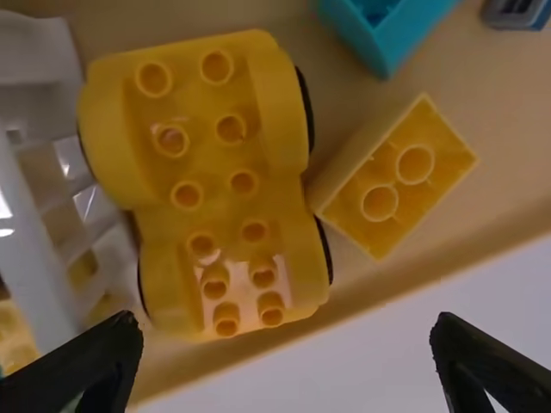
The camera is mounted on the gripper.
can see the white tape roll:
no
the surface at (216, 305) depth:
10.7cm
lens-to-teal block distance:
9.2cm
